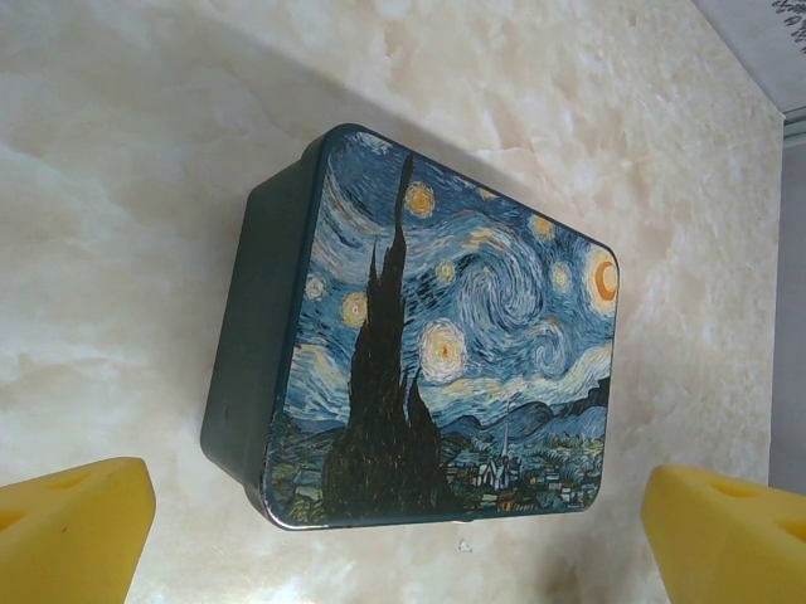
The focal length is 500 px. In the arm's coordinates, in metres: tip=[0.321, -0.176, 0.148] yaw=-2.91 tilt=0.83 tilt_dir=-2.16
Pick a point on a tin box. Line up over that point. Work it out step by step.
Tin box: at (454, 341)
Where the gripper would land: (262, 435)
Error right in the image ≈ 0.070 m
Error up in the image ≈ 0.028 m
Image right, in the arm's axes = (cos(yaw), sin(yaw)) = (cos(-2.91), sin(-2.91)) = (-0.973, -0.230)
Image up, in the arm's axes = (-sin(yaw), cos(yaw)) = (0.230, -0.973)
Move = error right * image right + error up * image up = 0.070 * (-0.973, -0.230) + 0.028 * (0.230, -0.973) = (-0.062, -0.043) m
New position = tip + move = (0.321, -0.176) + (-0.062, -0.043) = (0.259, -0.219) m
Length of the move = sqrt((-0.062)^2 + (-0.043)^2) = 0.075 m
Already lined up (within 0.02 m)? 0.075 >= 0.02, so no
